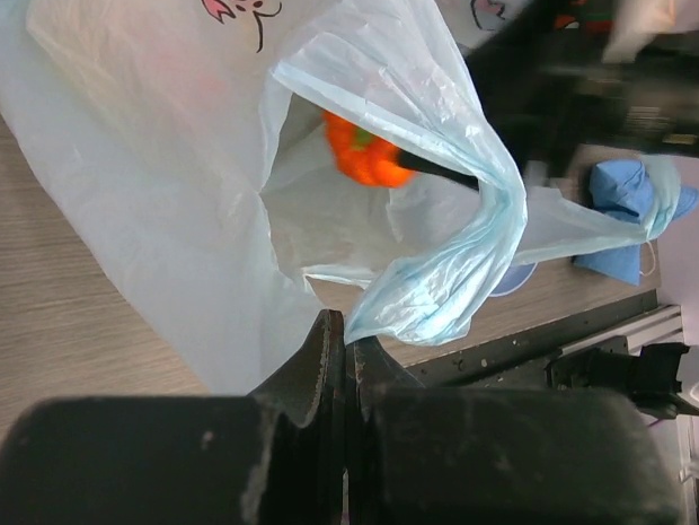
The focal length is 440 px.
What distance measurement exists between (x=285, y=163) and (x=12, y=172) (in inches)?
7.88

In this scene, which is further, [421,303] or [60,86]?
[60,86]

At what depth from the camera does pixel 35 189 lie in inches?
11.99

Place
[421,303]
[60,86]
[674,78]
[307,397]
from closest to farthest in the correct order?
[307,397]
[421,303]
[674,78]
[60,86]

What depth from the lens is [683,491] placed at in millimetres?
788

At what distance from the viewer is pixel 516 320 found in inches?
22.32

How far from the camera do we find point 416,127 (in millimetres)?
119

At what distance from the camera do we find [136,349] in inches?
13.20

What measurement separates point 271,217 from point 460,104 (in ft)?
0.928

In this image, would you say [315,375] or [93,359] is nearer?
[315,375]

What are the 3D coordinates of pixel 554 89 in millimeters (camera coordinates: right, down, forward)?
(91, -77, 196)

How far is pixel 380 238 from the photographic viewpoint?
16.57 inches

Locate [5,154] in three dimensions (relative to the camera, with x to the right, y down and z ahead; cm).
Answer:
(-23.2, -7.3, 29.6)

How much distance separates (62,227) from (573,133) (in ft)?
1.083

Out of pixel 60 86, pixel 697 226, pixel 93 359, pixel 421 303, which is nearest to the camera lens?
pixel 421 303

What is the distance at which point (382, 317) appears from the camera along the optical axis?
113mm

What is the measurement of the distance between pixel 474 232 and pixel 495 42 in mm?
174

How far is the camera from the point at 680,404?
511mm

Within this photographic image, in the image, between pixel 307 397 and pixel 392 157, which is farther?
pixel 392 157

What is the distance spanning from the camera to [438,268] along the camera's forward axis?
11.7 cm

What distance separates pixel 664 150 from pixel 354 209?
0.827ft

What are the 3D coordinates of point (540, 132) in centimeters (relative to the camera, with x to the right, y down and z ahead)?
(9.4, -6.4, 21.6)

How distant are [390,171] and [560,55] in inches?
4.80
